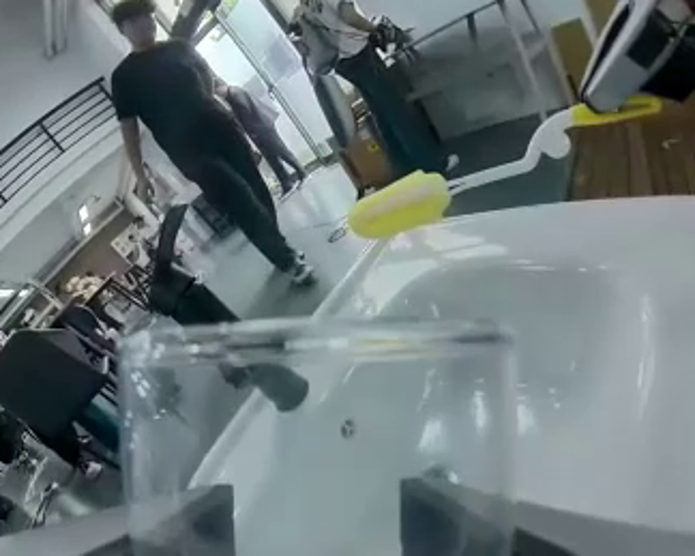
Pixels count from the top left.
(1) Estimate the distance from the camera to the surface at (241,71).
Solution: 11.7 feet
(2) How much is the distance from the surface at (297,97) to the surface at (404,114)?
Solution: 7.0 feet
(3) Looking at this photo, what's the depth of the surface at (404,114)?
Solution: 6.2 feet
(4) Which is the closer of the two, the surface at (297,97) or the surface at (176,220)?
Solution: The surface at (176,220)
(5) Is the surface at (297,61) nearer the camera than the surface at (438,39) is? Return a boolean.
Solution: False
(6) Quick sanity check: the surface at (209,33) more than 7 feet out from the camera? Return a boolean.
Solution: True
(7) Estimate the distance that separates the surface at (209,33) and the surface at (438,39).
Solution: 9.5 feet
